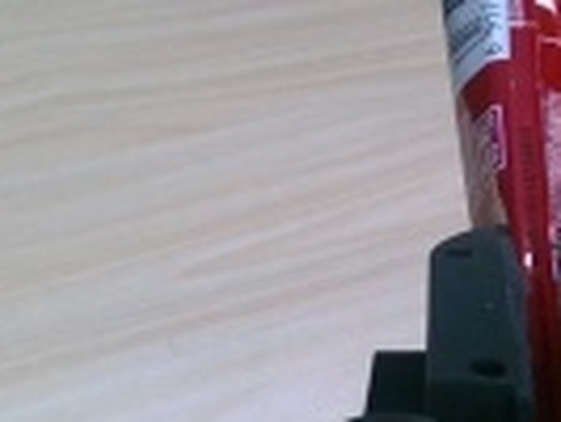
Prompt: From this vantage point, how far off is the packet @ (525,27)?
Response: 11.2 cm

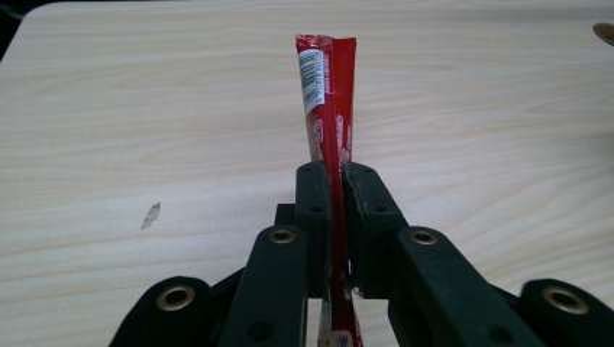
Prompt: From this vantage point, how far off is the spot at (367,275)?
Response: 7.8 cm

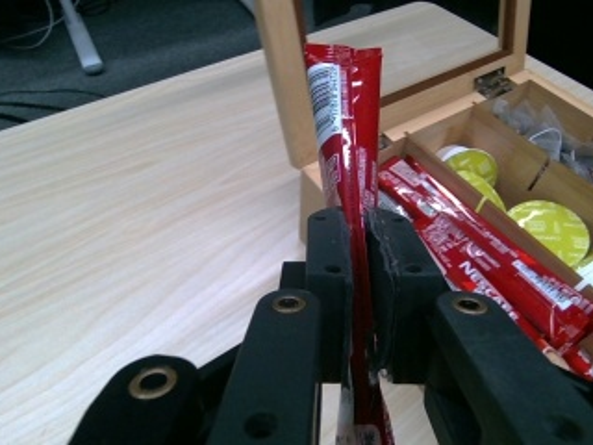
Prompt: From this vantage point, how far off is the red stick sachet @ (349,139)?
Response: 11.1 cm

